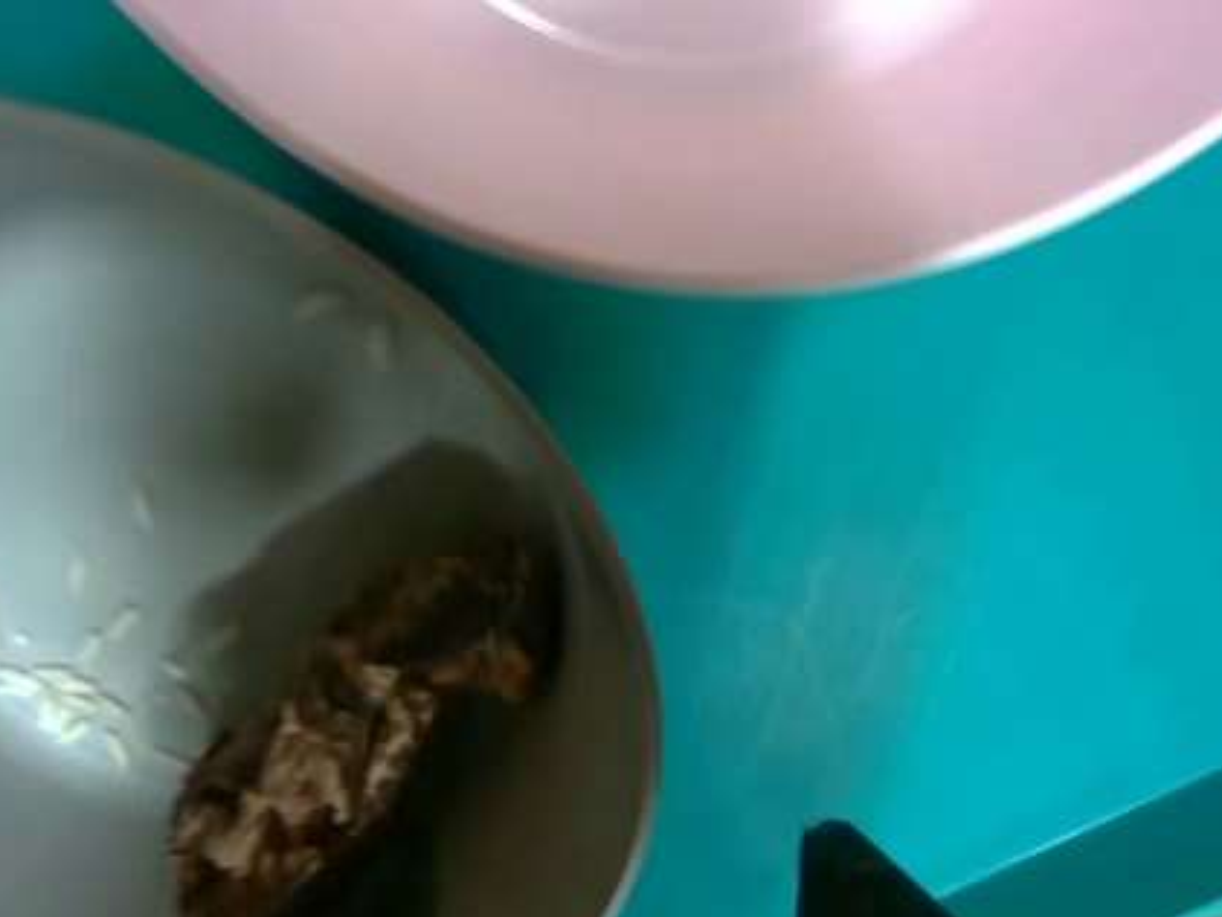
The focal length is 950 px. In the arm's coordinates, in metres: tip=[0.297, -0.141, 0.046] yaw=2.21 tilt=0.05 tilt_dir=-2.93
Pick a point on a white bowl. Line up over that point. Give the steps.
White bowl: pixel (10, 497)
Spot straight below the gripper: (611, 815)
Offset right in the image: about -0.080 m
Offset up in the image: about 0.022 m
Image right, in the arm's axes = (cos(yaw), sin(yaw)) = (cos(2.21), sin(2.21)) = (-0.597, 0.803)
Image up, in the arm's axes = (-sin(yaw), cos(yaw)) = (-0.803, -0.597)
Move = offset right * image right + offset up * image up = -0.080 * (-0.597, 0.803) + 0.022 * (-0.803, -0.597) = (0.030, -0.077) m
Goal = tip + move = (0.297, -0.141) + (0.030, -0.077) = (0.327, -0.218) m
Distance to move = sqrt(0.030^2 + (-0.077)^2) = 0.083 m
Lined up already (within 0.02 m)? 0.083 >= 0.02, so no
